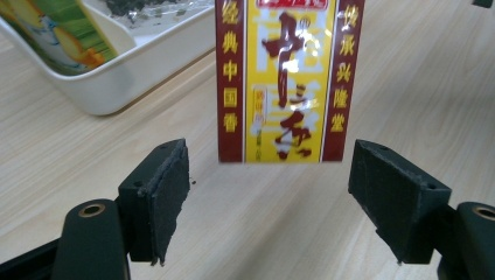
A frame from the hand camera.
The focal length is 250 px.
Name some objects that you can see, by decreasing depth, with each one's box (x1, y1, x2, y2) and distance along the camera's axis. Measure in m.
1. white plastic tray: [0, 7, 215, 116]; 0.196 m
2. yellow and maroon box: [216, 0, 364, 162]; 0.108 m

